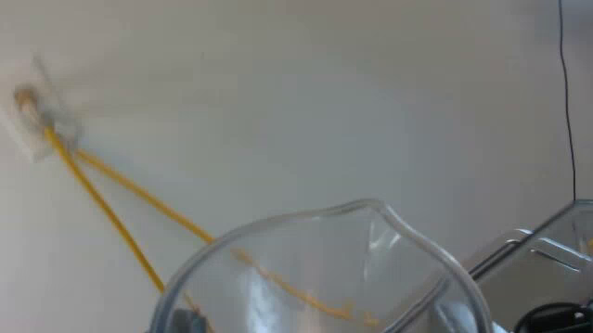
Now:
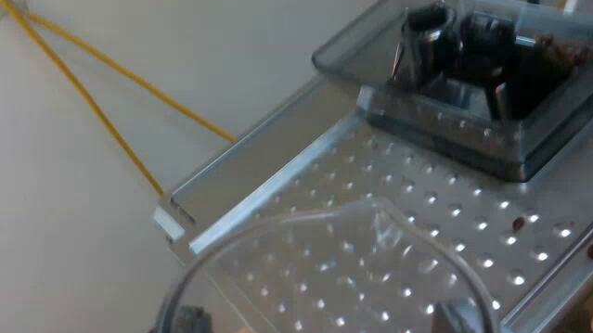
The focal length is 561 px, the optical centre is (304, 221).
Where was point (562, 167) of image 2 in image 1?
out of view
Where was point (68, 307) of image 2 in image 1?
out of view
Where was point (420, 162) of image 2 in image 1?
out of view
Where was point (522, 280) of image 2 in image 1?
out of view
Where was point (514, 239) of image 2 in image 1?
out of view
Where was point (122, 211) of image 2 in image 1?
out of view
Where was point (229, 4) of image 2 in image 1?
[303, 152]
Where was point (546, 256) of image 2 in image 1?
out of view
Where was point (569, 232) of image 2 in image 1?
out of view
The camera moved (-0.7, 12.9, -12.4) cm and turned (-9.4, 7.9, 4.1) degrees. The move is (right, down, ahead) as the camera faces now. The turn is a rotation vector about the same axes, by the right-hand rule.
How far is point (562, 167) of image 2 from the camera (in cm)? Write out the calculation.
Match in image 1: out of view, so can't triangulate
Estimated depth ≈ 29.9 cm
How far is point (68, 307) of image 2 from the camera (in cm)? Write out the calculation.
Match in image 1: out of view, so can't triangulate
Estimated depth ≈ 103.8 cm
